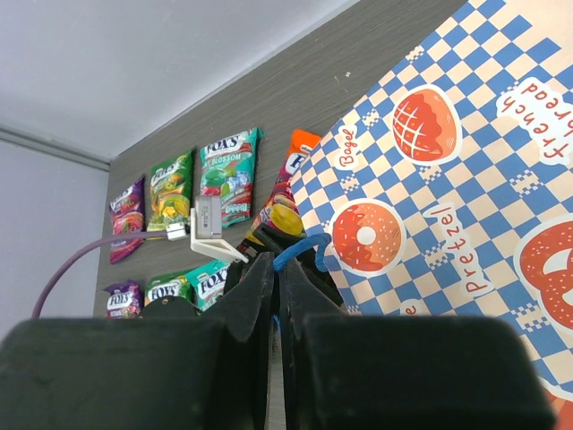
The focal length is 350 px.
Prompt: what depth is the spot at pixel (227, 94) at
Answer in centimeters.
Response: The range from the camera to the spot at pixel (227, 94) is 64.4 centimeters.

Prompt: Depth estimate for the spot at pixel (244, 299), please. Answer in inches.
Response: The camera is separated from the spot at pixel (244, 299) by 3.7 inches.

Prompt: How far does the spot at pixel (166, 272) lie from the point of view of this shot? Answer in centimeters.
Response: The spot at pixel (166, 272) appears at a camera distance of 65.4 centimeters.

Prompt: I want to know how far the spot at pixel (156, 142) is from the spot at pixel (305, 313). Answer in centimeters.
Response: From the spot at pixel (156, 142) to the spot at pixel (305, 313) it is 78.5 centimeters.

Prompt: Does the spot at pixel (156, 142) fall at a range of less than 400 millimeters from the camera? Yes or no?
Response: No

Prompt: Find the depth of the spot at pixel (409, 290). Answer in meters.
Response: The spot at pixel (409, 290) appears at a camera distance of 0.201 meters.

